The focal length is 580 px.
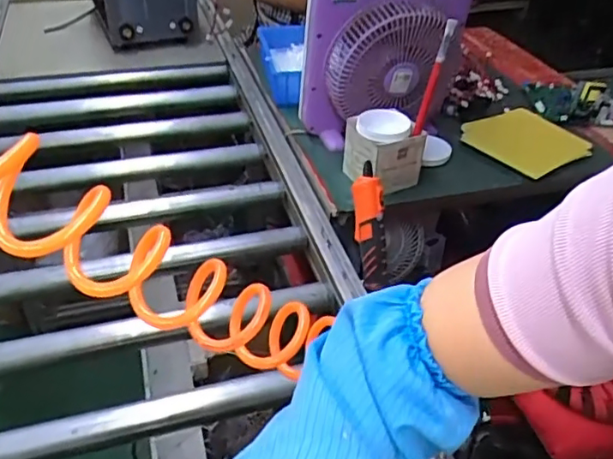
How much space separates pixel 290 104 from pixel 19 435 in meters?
0.796

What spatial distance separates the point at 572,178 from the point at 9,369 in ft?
3.417

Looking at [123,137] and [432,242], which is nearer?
[123,137]

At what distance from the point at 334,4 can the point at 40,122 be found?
0.776 metres

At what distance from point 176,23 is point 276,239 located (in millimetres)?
745

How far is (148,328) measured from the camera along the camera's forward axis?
0.857 m

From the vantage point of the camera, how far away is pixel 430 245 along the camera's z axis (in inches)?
56.74

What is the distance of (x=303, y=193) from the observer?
1.066m

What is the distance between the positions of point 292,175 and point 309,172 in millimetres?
32

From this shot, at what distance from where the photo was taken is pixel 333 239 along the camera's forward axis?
0.979 m

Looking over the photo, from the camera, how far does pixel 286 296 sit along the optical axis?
0.930 meters

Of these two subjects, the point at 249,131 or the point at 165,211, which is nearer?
the point at 165,211

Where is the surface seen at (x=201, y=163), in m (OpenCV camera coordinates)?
(-0.228, -0.142, 1.252)

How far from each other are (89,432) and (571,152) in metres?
1.056

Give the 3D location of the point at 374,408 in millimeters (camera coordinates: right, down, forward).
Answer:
(39, 103, 332)

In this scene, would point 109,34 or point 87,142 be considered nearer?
point 87,142

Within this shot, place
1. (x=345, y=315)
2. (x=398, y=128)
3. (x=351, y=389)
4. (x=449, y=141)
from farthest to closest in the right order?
1. (x=449, y=141)
2. (x=398, y=128)
3. (x=345, y=315)
4. (x=351, y=389)

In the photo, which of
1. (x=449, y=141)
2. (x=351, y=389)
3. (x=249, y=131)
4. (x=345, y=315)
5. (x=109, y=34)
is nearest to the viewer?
(x=351, y=389)

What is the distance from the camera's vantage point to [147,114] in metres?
1.442

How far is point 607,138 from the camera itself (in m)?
1.271

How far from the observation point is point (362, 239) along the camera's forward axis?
0.916 metres

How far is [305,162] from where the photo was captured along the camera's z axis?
1.135 metres

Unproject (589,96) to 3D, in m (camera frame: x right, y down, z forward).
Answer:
(0.678, -0.320, 1.394)
